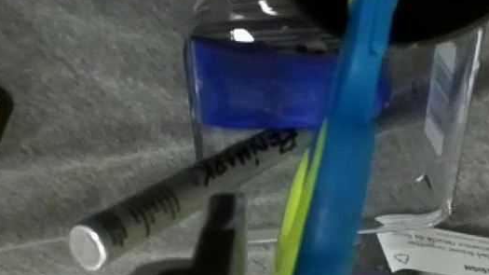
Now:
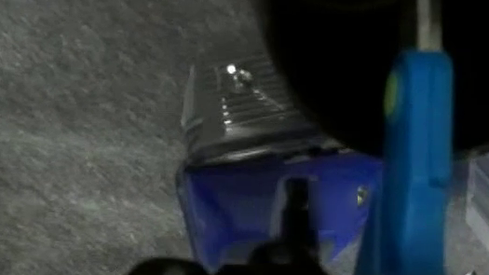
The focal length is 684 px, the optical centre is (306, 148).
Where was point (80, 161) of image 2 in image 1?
[106, 43]
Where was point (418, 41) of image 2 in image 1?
out of view
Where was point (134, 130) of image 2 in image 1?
[155, 21]
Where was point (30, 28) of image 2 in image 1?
out of view
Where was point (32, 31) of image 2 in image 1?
out of view
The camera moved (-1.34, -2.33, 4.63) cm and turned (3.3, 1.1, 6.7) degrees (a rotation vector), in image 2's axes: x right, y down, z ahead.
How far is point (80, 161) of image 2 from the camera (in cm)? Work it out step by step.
Match in image 1: (106, 43)
Lens distortion: small
Corrected for the turn = (106, 43) rotated by (-3.3, -1.1, -6.7) degrees = (84, 107)
Parallax in y = 107 - 161 = -54 px
Pixels from centre = 107 - 148 = -41 px
Depth = (focal length * move down - pixels from centre * move ahead) / parallax = (684 * (-2.33) - (-41) * 4.63) / (-54) = (-1593.72 - (-189.83)) / (-54) = -1403.89 / (-54) = 26.0 cm
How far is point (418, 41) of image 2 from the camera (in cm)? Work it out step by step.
Match in image 1: out of view, so can't triangulate
Depth by eye ≈ 14.3 cm
